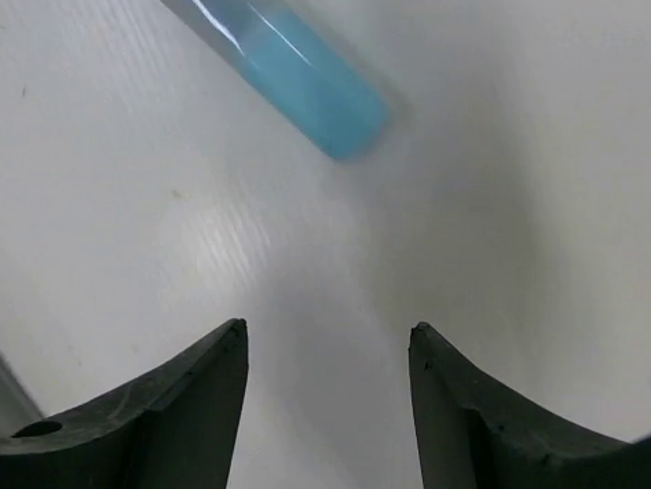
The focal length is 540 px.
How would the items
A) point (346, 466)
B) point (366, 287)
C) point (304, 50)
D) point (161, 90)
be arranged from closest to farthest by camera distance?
point (304, 50) < point (161, 90) < point (366, 287) < point (346, 466)

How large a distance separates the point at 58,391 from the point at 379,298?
0.148 meters

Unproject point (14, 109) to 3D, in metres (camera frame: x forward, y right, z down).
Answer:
(0.181, -0.102, -0.044)

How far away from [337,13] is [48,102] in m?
0.098

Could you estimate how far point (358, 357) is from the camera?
0.207m

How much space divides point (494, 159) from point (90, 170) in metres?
0.134

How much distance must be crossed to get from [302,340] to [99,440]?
0.463ft

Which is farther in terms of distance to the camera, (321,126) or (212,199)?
(212,199)

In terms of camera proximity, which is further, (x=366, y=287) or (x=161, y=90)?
(x=366, y=287)

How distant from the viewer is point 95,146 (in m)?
0.183

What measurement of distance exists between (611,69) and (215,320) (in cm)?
15.8

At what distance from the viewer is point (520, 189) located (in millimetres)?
171

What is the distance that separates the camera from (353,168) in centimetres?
17.5

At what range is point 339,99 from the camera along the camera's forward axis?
15.1 cm

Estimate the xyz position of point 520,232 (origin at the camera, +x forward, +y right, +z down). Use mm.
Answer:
(177, 65, -4)

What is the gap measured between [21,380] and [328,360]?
5.33 inches

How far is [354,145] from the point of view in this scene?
155mm

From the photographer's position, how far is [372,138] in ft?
0.507

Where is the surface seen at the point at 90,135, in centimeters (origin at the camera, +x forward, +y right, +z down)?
(18.2, -7.7, -3.6)

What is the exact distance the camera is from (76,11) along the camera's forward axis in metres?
0.165

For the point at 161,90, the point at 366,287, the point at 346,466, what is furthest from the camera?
the point at 346,466

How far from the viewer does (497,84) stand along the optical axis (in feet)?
0.521

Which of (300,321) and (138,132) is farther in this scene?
(300,321)
